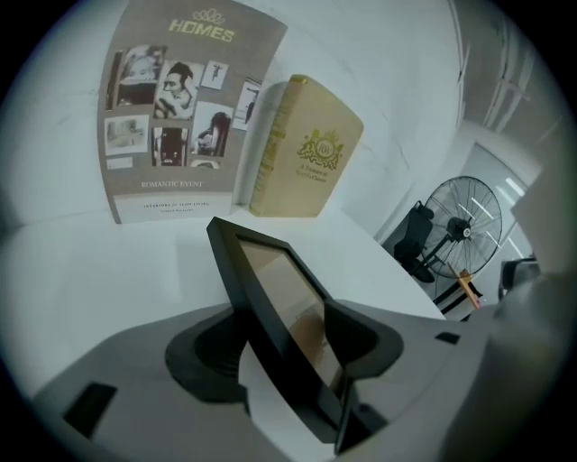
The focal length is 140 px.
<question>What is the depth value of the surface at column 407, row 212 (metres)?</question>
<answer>1.399m, roughly.</answer>
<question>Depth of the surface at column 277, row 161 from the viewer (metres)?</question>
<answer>0.181m.</answer>
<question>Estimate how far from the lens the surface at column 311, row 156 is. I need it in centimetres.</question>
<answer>20.0cm or so.</answer>
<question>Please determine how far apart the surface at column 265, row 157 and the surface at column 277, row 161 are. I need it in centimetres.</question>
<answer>2.0cm or so.</answer>
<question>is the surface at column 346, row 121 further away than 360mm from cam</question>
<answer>no</answer>
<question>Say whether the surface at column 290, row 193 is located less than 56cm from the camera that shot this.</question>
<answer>yes</answer>
